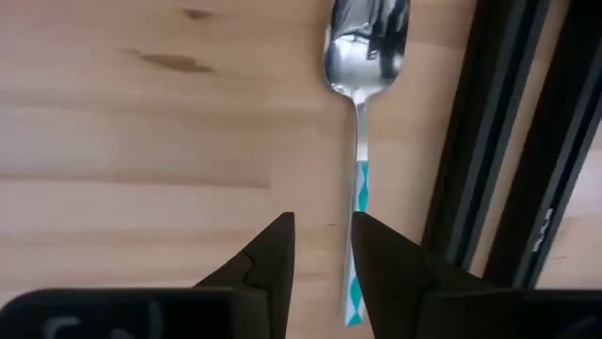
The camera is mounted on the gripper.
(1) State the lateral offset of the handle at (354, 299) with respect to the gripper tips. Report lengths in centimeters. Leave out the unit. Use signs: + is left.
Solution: -2.4
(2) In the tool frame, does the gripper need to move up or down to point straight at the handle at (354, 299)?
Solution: down
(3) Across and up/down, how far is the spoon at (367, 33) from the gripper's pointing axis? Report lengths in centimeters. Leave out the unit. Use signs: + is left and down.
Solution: [-2.2, -6.7]
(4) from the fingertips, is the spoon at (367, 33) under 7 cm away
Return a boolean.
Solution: false
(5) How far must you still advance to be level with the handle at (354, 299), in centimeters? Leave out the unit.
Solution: 5.3
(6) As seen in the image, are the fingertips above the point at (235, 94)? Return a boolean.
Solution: false
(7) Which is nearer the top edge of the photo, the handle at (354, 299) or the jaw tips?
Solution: the jaw tips
